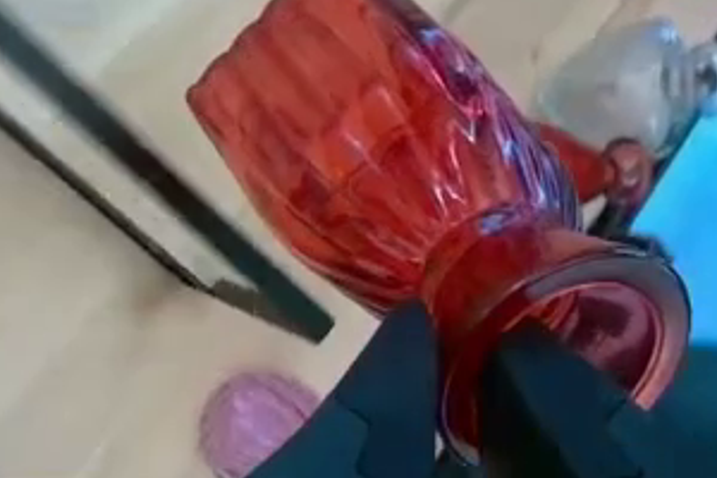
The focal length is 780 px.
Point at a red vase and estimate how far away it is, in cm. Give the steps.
Pixel: (402, 178)
Edges: (354, 298), (535, 131)
Apparent size = √((535 - 354)² + (298 - 131)²) = 246 px
True size ≈ 3.9 cm
Depth = focal length · true size / apparent size = 780 · 3.9 / 246 = 12.4 cm
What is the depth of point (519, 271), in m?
0.097
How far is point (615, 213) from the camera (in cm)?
55.3
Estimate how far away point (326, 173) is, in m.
0.122
